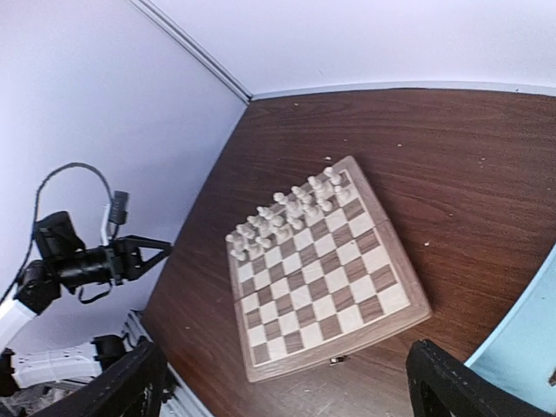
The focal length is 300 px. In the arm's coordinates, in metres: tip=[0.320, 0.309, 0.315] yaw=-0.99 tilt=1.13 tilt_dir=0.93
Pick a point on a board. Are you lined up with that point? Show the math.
Board: pixel (333, 288)
Going straight down, the gripper lands at: (431, 363)
Error right in the picture ≈ -0.112 m
Error up in the picture ≈ 0.121 m
Picture right, in the arm's axes = (cos(yaw), sin(yaw)) = (cos(-0.99), sin(-0.99)) = (0.549, -0.836)
Picture up, in the arm's axes = (-sin(yaw), cos(yaw)) = (0.836, 0.549)
Move = error right × picture right + error up × picture up = -0.112 × (0.549, -0.836) + 0.121 × (0.836, 0.549) = (0.040, 0.160) m
Goal = tip + move = (0.320, 0.309) + (0.040, 0.160) = (0.360, 0.469) m
Distance to move = √(0.040² + 0.160²) = 0.165 m
Lined up (within 0.02 m)? 0.165 ≥ 0.02, so no
